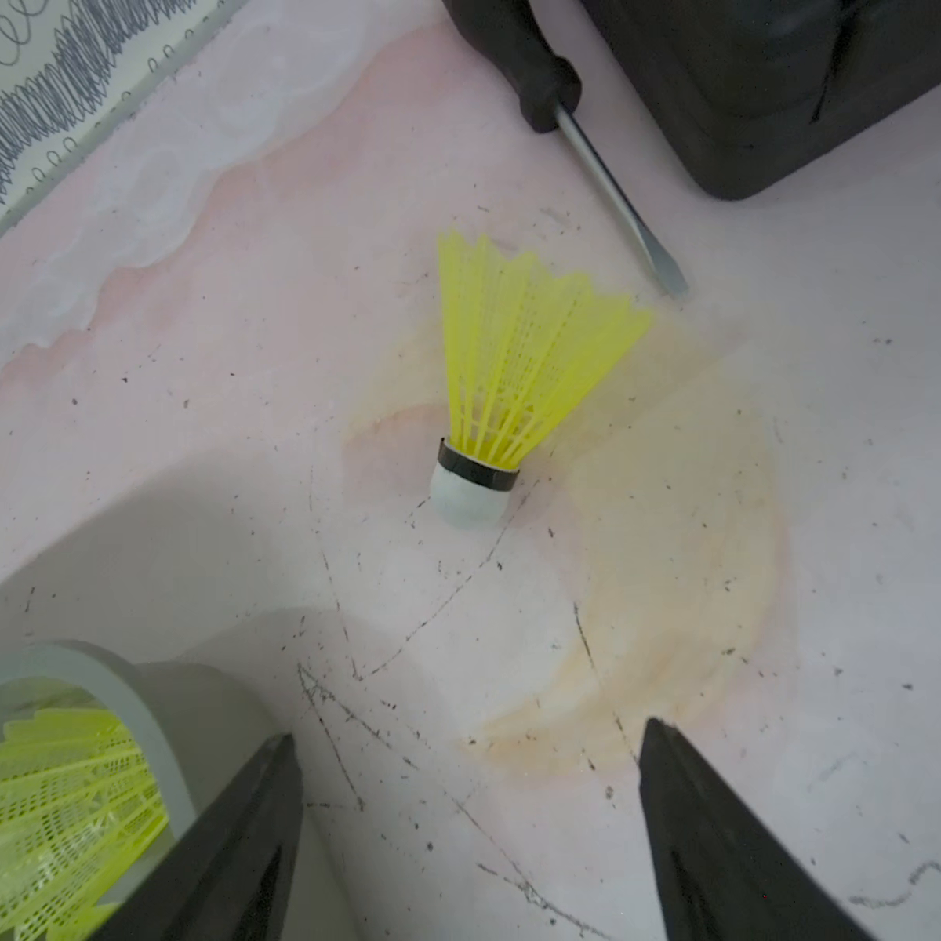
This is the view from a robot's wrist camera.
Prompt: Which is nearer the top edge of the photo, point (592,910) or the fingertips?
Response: the fingertips

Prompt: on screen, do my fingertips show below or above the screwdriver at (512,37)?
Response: below

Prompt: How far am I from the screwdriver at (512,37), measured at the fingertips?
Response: approx. 20 cm

